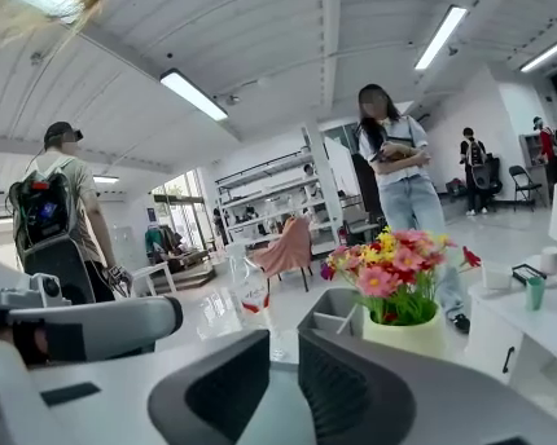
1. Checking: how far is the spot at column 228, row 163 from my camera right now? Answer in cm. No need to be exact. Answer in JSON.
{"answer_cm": 562}
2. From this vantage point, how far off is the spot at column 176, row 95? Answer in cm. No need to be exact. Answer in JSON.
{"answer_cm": 223}
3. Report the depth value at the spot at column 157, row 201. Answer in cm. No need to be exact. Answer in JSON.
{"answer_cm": 529}
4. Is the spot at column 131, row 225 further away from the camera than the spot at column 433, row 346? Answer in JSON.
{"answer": true}
